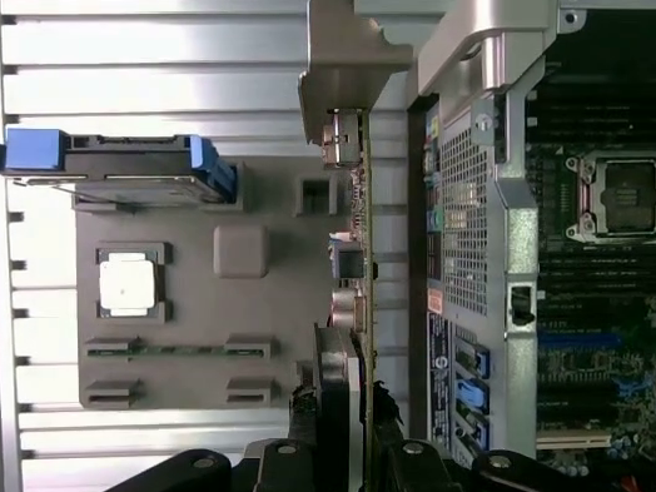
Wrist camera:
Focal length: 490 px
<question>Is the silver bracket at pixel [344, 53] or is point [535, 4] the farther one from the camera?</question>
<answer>point [535, 4]</answer>
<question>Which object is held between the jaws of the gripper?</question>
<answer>A circuit board with a metal bracket</answer>
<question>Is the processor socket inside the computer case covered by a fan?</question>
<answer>No, the processor socket is not covered by a fan.</answer>
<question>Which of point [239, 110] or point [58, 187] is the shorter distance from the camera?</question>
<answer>point [58, 187]</answer>
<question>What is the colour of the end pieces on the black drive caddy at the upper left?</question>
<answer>Blue</answer>
